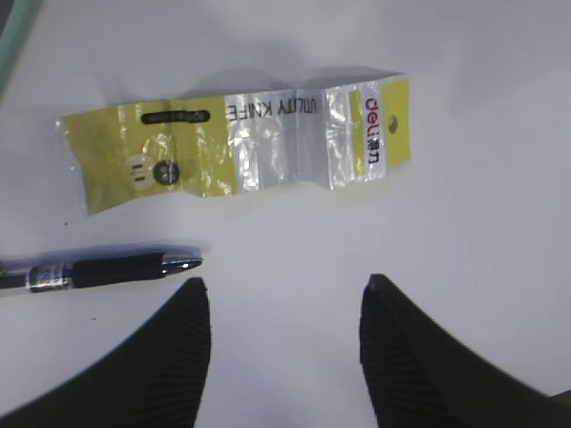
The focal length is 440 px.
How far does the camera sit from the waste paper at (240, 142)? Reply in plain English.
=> Maybe 17.0 cm.
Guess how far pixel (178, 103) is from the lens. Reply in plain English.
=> Roughly 17.6 cm.
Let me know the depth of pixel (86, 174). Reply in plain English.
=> The depth is 16.5 cm.
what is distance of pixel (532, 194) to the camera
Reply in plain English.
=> Roughly 20.0 cm.
